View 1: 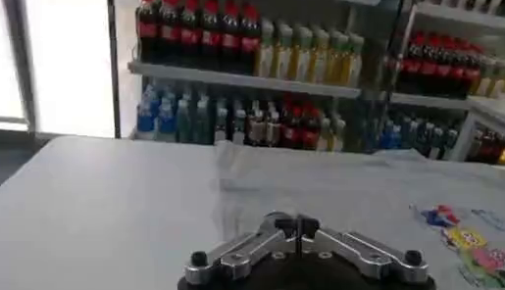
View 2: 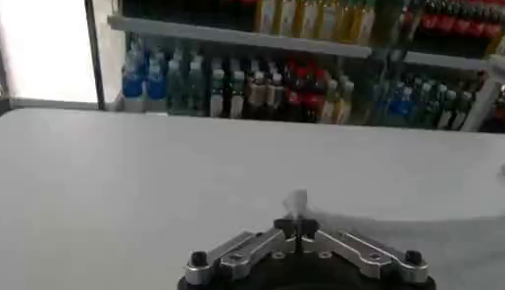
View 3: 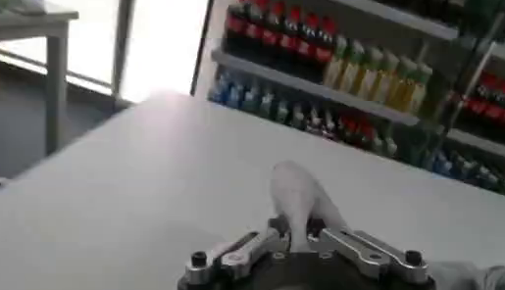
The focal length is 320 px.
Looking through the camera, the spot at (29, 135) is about 5.7 ft away.
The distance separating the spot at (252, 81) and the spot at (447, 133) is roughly 2.8 ft.
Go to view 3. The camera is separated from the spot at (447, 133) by 3.9 ft.
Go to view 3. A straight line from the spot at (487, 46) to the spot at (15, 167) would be 6.5 ft long.
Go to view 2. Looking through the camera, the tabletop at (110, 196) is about 0.9 ft away.
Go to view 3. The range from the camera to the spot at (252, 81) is 5.0 ft.
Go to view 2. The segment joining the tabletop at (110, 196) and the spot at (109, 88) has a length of 3.3 ft.
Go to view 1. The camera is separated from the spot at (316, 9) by 4.9 ft.
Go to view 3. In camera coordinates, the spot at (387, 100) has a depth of 4.2 ft.
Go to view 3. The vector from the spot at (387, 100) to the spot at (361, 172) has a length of 2.9 ft.
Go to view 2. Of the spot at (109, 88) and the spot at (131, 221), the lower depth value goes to the spot at (131, 221).
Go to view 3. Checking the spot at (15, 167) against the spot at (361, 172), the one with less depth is the spot at (361, 172).
